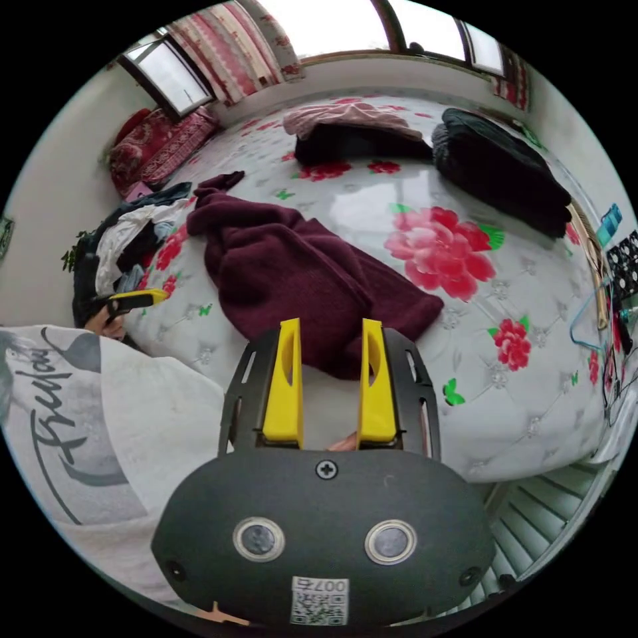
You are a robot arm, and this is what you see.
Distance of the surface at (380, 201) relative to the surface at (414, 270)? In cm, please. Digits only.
18.4

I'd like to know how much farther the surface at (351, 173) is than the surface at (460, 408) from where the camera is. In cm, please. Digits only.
17.9

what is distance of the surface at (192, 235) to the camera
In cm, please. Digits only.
46.9

